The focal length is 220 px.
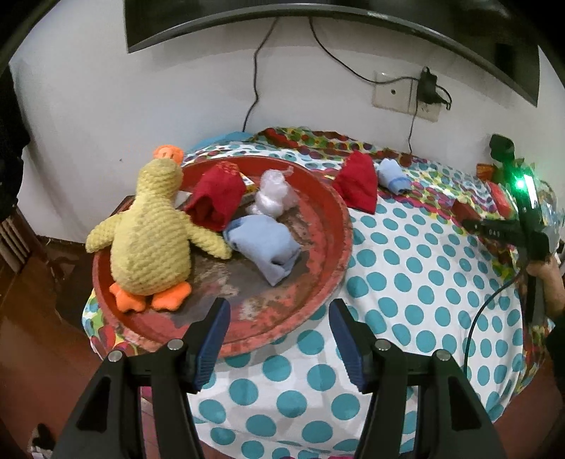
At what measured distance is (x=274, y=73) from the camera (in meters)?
0.35

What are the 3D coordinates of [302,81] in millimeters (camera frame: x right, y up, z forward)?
(49, 337, 359)

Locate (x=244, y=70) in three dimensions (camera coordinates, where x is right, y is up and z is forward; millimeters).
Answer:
(-73, 368, 350)

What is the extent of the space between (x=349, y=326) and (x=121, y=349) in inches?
8.70

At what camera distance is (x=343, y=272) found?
18.3cm

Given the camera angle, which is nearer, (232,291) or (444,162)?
(232,291)

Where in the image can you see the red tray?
(335, 244)

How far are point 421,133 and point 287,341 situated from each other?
0.52m

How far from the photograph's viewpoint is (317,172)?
1.230ft

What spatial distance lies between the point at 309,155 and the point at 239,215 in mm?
223

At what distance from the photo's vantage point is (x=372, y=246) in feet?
0.82

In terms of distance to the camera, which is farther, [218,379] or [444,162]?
[444,162]

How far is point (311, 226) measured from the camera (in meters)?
0.28

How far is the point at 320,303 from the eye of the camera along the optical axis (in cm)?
16.4

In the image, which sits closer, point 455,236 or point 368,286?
point 368,286

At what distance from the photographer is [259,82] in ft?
1.21

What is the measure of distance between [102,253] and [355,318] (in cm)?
30.2

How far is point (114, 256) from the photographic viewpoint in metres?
0.17
